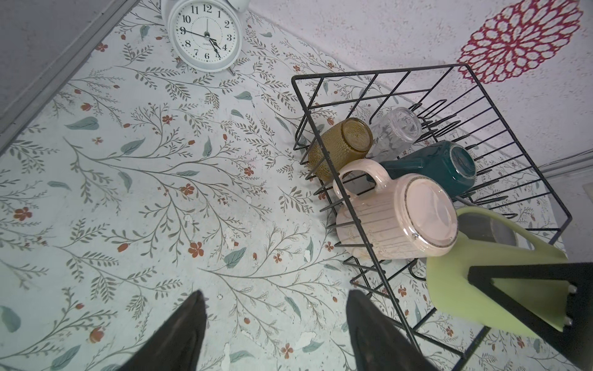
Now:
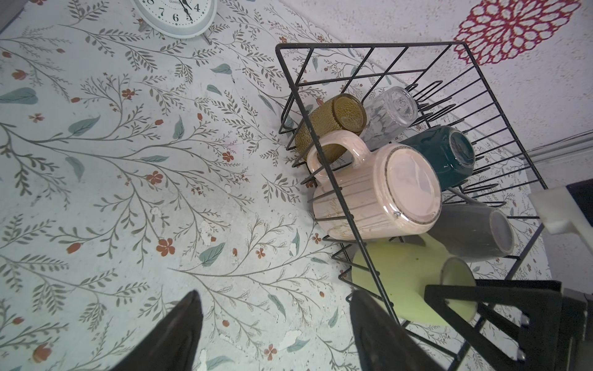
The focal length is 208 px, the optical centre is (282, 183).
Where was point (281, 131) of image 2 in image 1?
[295, 147]
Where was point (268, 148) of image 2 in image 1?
[284, 164]
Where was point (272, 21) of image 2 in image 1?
[286, 52]
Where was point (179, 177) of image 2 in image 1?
[207, 189]
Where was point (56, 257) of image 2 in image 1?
[109, 255]
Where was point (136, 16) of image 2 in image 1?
[174, 55]
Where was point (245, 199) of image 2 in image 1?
[264, 209]
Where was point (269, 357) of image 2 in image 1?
[286, 356]
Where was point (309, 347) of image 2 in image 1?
[323, 349]
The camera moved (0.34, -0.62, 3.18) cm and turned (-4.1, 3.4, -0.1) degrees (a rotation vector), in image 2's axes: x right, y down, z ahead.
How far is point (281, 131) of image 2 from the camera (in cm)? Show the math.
Same point in image 1: (295, 147)
Lens distortion: small
With the camera's turn undone = (295, 147) rotated by (4.1, -3.4, 0.1) degrees = (283, 132)
Shift in x = 283 - 281 = 2 px, too small to triangulate
Depth ≈ 31.6 cm
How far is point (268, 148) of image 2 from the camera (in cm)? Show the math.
Same point in image 1: (284, 164)
Lens distortion: small
With the camera's turn undone = (284, 164) rotated by (4.1, -3.4, 0.1) degrees = (272, 149)
Shift in x = 272 - 268 = 4 px, too small to triangulate
Depth ≈ 30.3 cm
